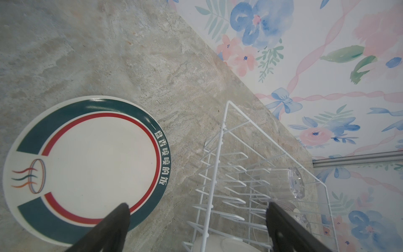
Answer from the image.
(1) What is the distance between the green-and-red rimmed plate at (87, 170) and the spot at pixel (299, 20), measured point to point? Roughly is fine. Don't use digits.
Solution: Fifty-three centimetres
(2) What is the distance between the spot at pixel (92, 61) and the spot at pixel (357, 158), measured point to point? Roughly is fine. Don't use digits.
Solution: One hundred eight centimetres
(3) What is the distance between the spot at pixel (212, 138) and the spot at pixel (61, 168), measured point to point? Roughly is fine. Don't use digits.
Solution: Twenty-six centimetres
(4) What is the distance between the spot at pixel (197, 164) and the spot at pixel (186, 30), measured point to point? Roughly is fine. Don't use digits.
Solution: Thirty-five centimetres
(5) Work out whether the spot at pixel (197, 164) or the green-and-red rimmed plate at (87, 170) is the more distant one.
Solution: The spot at pixel (197, 164)
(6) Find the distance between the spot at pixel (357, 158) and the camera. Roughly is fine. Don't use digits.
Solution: Sixty-nine centimetres
